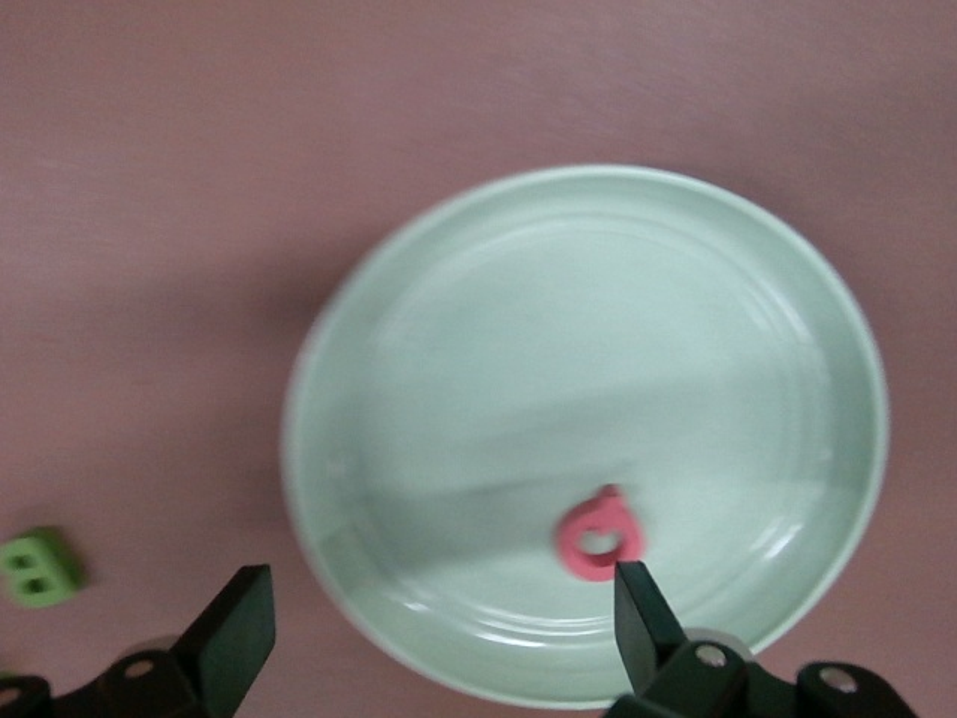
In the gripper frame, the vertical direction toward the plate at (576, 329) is up.
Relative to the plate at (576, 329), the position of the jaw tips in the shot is lower.
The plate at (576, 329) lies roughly 9.1 centimeters from the fingertips.
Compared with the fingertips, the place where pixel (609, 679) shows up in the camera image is lower.
